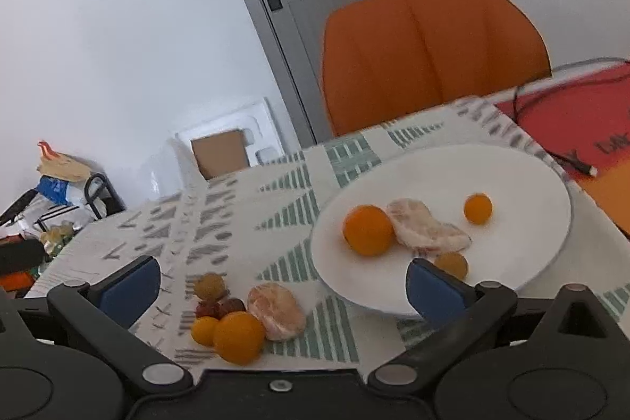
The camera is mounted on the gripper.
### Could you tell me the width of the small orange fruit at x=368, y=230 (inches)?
Around 1.6 inches across.

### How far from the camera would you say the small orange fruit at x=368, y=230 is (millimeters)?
300 millimeters, roughly.

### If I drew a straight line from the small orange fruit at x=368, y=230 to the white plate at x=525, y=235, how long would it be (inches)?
roughly 4.8 inches

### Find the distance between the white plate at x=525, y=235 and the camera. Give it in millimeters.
Maybe 248 millimeters.

